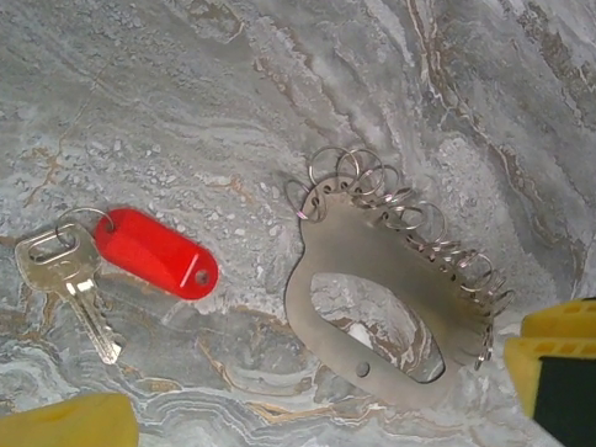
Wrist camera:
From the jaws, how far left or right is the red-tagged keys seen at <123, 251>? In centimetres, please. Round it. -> left: 9
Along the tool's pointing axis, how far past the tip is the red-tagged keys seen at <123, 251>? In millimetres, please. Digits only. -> 87
